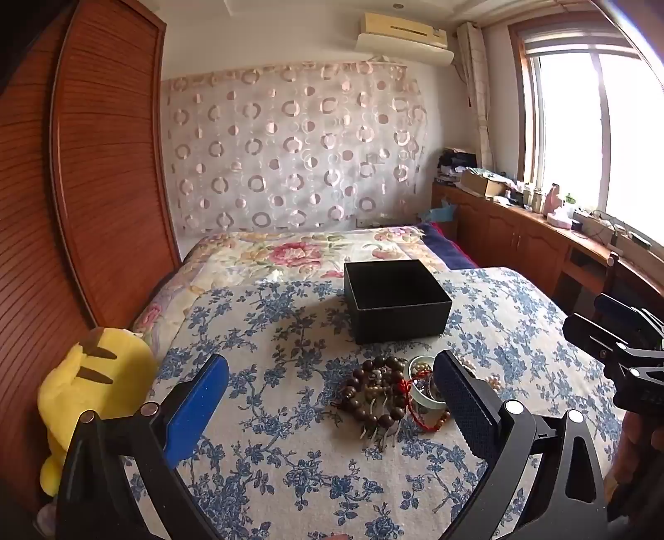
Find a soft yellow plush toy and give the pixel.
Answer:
[95,394]

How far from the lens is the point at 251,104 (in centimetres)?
165.3

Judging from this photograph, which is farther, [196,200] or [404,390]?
[196,200]

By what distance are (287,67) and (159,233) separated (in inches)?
66.32

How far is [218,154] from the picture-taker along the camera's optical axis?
1.81 metres

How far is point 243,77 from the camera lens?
4.962ft

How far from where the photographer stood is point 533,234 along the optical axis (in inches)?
45.25

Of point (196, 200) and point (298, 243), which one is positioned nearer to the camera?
point (298, 243)

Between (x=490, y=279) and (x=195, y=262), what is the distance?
1.23m

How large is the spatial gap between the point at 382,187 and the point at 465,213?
2.551 feet

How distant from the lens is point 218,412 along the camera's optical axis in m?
0.23

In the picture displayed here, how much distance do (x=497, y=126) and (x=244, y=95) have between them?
7.149ft

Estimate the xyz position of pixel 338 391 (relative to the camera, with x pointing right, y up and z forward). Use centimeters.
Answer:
(0.8, -12.0, 26.5)

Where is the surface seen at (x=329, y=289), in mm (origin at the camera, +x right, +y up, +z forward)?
(-4, -12, 448)

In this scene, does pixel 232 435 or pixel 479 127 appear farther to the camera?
pixel 479 127

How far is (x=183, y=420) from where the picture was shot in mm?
65

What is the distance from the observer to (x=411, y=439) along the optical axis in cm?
20.7

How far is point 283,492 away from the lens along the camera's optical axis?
16.3cm
